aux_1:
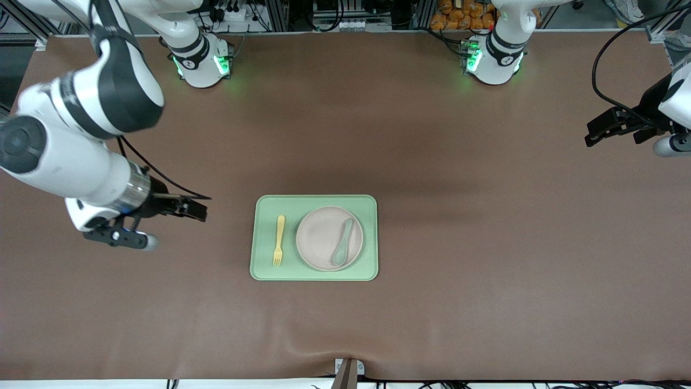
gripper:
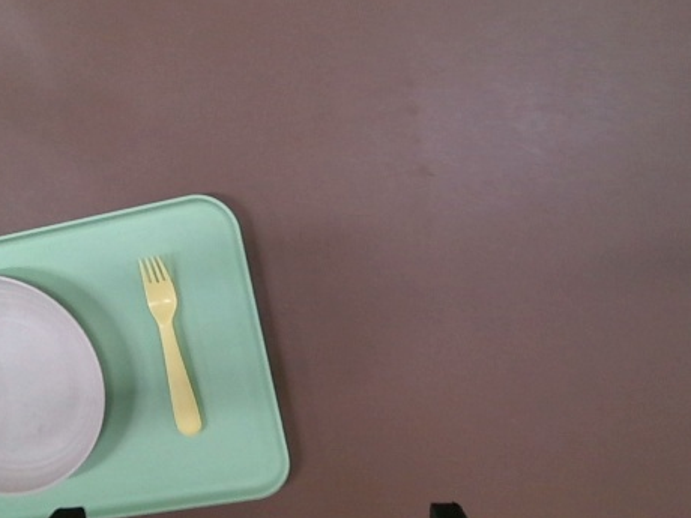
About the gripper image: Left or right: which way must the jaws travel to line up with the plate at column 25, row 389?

left

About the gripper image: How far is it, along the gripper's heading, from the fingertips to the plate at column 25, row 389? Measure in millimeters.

approx. 352 mm

